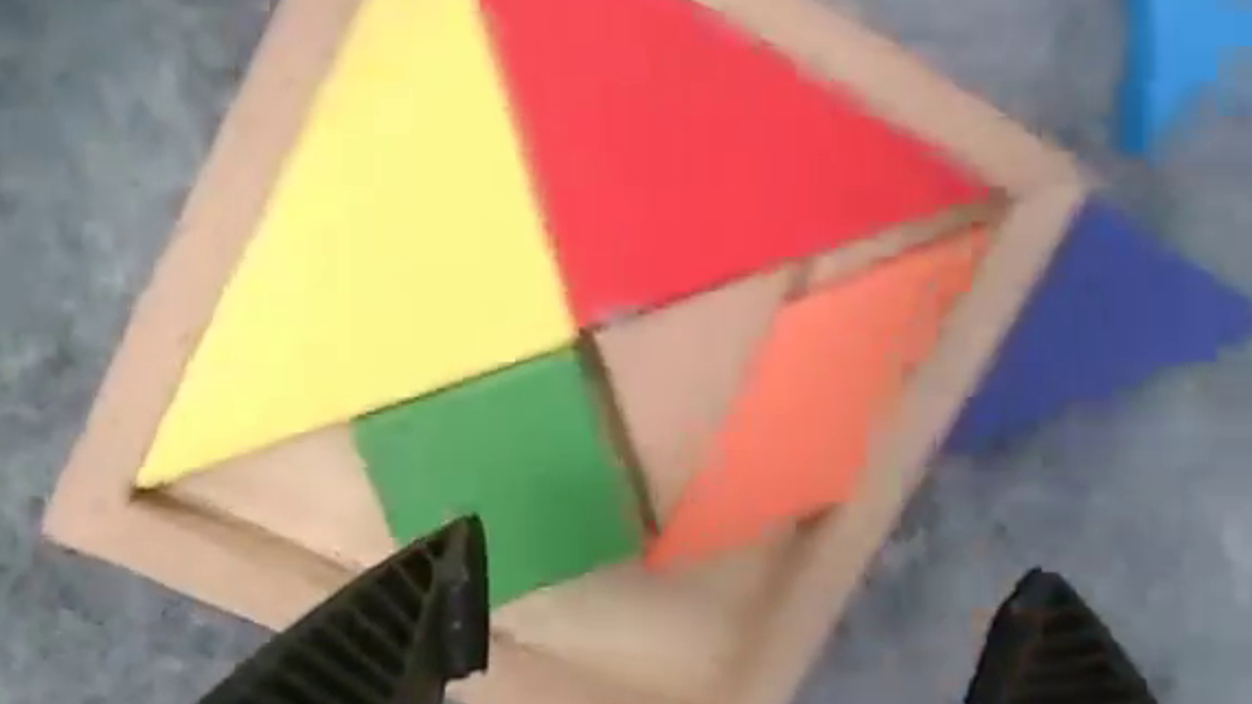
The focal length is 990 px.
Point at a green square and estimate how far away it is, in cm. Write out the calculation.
Position in the image: (496, 474)
Edge pixels: (388, 526), (619, 443)
Size in pixels = sqrt((619 - 388)^2 + (526 - 443)^2) = 245 px
True size: about 3.7 cm
Distance from the camera = focal length * true size / size in pixels = 990 * 3.7 / 245 = 15.0 cm
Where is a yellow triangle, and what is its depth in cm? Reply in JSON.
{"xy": [387, 244], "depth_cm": 14.2}
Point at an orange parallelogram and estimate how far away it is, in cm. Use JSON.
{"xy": [825, 400], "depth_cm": 15.5}
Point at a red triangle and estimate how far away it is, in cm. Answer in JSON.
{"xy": [683, 134], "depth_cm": 14.4}
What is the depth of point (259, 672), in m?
0.10
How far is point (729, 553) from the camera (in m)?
0.16
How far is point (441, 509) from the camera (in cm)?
14.9
